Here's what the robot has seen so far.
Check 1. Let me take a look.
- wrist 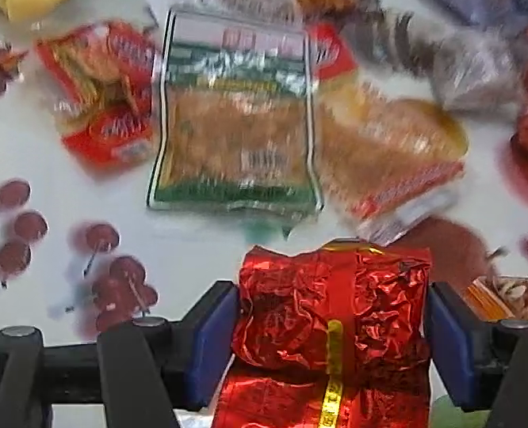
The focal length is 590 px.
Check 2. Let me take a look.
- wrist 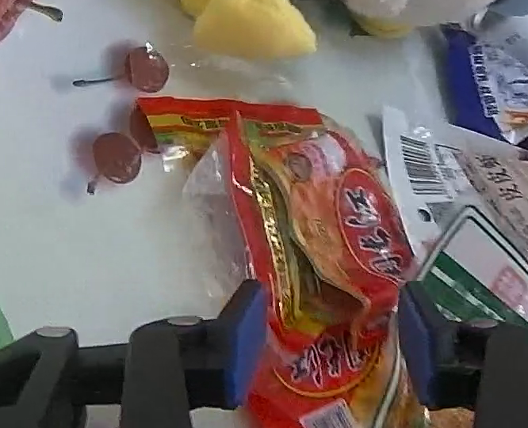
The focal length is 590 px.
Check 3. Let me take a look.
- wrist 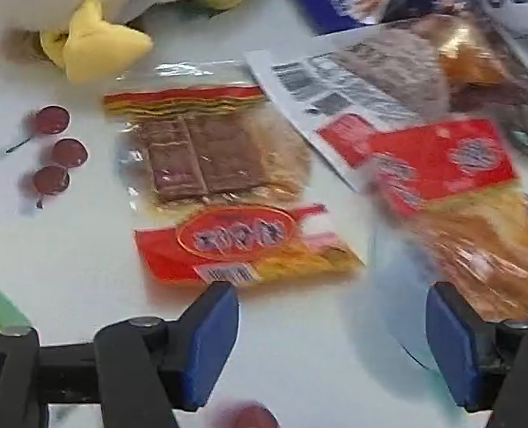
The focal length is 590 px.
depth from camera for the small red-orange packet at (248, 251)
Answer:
Roughly 10.5 in.
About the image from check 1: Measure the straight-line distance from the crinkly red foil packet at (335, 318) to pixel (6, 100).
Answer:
Roughly 12.0 in.
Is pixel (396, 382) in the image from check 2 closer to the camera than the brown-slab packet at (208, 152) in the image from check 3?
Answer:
Yes.
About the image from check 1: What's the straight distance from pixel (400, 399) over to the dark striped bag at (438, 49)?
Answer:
Roughly 14.1 in.
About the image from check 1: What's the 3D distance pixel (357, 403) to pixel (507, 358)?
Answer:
Roughly 1.7 in.
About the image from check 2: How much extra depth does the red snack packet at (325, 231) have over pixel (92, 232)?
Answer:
Roughly 1.4 in.
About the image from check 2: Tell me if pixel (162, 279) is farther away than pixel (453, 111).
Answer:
No.
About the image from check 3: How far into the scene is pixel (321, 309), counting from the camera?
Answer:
Roughly 10.0 in.
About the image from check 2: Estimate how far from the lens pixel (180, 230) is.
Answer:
Roughly 7.7 in.
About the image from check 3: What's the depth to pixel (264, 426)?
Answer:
Roughly 8.3 in.
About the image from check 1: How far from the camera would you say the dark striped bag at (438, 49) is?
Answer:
Roughly 16.8 in.
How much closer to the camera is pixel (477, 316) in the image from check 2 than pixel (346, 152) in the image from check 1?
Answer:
5.1 in.
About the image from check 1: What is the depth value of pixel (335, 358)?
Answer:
Roughly 5.2 in.
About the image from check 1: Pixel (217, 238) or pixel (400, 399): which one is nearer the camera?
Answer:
Pixel (400, 399).
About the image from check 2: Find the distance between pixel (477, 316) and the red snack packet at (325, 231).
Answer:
Roughly 3.1 in.
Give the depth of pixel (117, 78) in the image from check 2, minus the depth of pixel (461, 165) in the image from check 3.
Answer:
-4.4 in.
